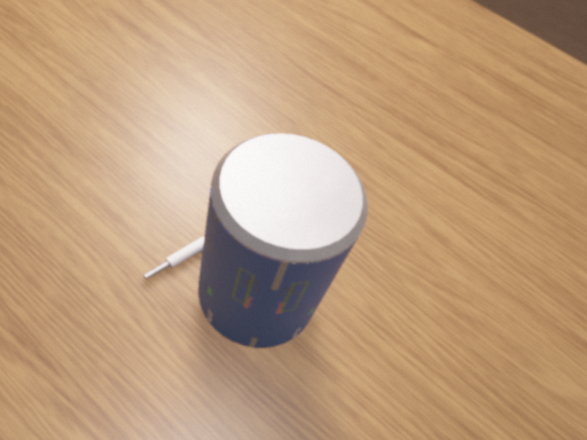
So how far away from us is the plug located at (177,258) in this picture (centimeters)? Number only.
31.9
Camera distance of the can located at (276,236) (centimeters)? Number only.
22.0
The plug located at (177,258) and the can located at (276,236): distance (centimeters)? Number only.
12.1
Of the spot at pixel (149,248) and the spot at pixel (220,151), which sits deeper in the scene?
spot at pixel (220,151)
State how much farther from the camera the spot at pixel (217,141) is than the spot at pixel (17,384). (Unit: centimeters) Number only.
12.9
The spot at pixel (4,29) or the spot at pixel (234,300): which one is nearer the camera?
spot at pixel (234,300)
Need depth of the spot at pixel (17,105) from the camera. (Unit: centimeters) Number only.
37.1
